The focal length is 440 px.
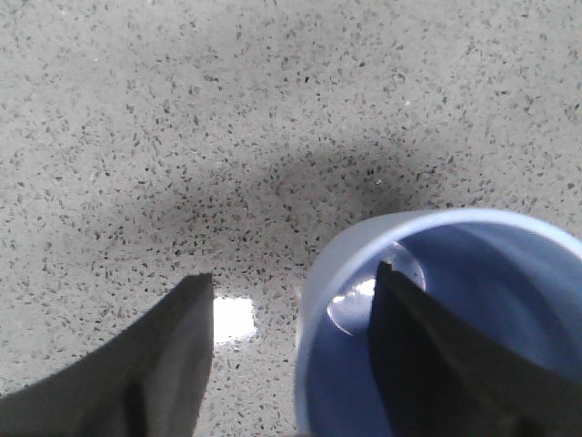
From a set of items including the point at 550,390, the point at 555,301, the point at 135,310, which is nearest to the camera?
the point at 550,390

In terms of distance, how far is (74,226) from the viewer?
0.636 ft

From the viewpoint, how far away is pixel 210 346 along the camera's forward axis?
0.369 ft

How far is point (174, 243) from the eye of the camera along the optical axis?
195 millimetres

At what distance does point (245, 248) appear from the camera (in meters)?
0.196

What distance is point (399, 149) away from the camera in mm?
198

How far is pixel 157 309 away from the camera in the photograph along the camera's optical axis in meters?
0.096

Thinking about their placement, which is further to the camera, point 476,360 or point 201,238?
point 201,238

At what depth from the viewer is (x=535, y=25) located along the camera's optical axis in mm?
200

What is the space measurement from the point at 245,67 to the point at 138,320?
0.441ft

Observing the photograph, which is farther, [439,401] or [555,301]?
[555,301]

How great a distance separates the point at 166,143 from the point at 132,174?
2.0 cm

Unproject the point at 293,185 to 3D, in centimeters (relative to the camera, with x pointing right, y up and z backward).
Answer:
(0.1, 0.6, -19.7)

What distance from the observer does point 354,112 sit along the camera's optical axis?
0.197m

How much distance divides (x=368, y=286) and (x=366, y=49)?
0.104 metres

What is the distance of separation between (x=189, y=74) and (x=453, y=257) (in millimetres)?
133

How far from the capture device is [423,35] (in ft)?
0.651

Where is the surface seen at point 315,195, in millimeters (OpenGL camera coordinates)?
(10, 1, -197)

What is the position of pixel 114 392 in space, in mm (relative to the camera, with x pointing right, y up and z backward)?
(-26, -29, -66)

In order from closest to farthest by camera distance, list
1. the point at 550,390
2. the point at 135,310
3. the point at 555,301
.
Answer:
the point at 550,390
the point at 555,301
the point at 135,310

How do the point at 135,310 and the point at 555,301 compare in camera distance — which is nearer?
the point at 555,301

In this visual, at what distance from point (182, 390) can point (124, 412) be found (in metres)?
0.025

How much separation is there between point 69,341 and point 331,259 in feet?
0.445
